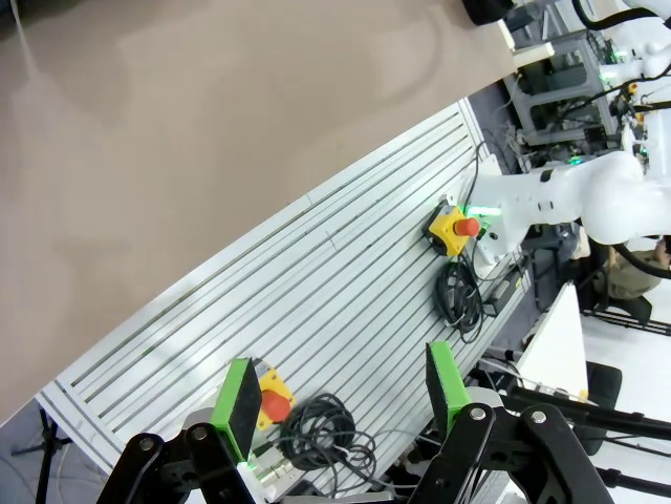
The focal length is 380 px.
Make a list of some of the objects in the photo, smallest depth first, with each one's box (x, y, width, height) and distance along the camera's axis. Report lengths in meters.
- coiled black cable: [278, 393, 98, 104]; 0.627 m
- white panel: [39, 102, 483, 368]; 0.659 m
- coiled black cable: [433, 254, 51, 90]; 0.805 m
- black power adapter: [483, 264, 43, 53]; 0.915 m
- black tripod: [12, 407, 60, 97]; 0.938 m
- black chair: [573, 361, 50, 95]; 1.400 m
- gray metal frame: [503, 30, 115, 116]; 2.167 m

